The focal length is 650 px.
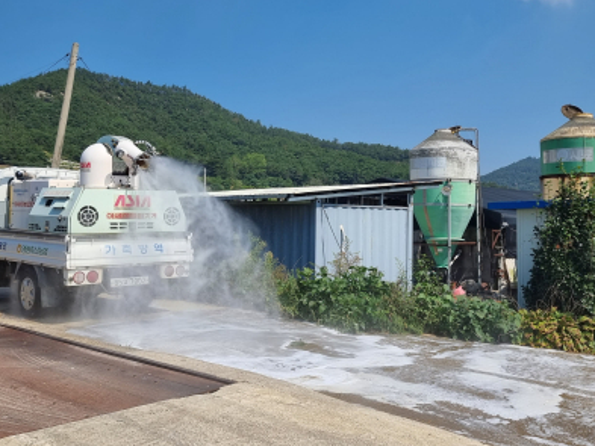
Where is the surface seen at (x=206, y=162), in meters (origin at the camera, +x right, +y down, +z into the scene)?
(-7.23, -4.91, 53.53)

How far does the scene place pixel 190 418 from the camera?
5.88m

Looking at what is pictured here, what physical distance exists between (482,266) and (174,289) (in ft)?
36.6

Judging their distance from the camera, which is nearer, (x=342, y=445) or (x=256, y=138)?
(x=342, y=445)

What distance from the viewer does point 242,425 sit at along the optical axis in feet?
18.5

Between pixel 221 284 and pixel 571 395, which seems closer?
pixel 571 395

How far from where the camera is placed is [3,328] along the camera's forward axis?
425 inches

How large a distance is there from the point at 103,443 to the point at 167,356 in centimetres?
330

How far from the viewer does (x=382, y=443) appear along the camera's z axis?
5.15m

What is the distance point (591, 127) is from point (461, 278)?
22.5ft

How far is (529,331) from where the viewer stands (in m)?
9.89

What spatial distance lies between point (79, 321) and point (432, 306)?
6.08 metres

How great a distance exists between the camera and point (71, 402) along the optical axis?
258 inches

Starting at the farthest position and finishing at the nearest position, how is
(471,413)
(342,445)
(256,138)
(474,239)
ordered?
(256,138) → (474,239) → (471,413) → (342,445)

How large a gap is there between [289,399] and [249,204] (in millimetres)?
9895

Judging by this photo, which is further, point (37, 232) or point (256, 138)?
point (256, 138)

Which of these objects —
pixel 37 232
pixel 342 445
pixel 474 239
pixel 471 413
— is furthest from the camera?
pixel 474 239

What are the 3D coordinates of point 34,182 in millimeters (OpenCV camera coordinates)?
(-4748, -754, 12422)

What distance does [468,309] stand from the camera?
10.3 m

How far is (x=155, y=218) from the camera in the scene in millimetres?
11966

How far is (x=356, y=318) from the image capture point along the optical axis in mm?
10821

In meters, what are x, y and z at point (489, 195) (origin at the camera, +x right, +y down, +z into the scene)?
(7.69, -1.08, 25.37)

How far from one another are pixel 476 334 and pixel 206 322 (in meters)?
4.56
